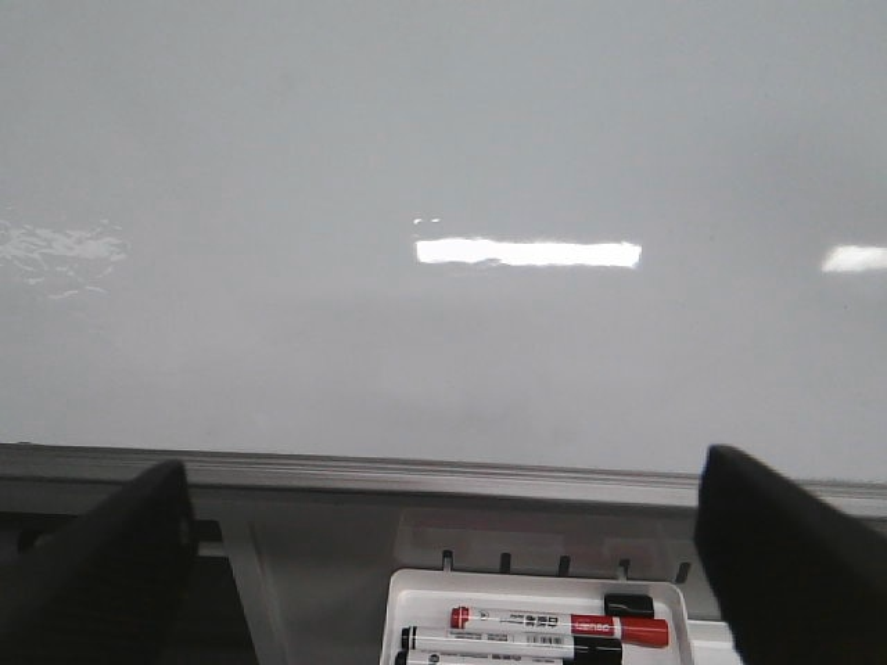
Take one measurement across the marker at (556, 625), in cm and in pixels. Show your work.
True span: about 14.4 cm
Edge pixels: (450, 617), (669, 634)
Span in the image = sqrt((669 - 450)^2 + (634 - 617)^2) = 220 px
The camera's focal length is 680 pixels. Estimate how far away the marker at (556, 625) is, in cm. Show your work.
Depth = focal length * true span / span in the image = 680 * 14.4 / 220 = 44.5 cm
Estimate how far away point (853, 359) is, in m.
0.358
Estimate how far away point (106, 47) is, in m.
0.362
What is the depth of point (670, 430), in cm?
36.3
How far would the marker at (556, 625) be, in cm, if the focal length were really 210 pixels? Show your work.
Depth = focal length * true span / span in the image = 210 * 14.4 / 220 = 13.7 cm
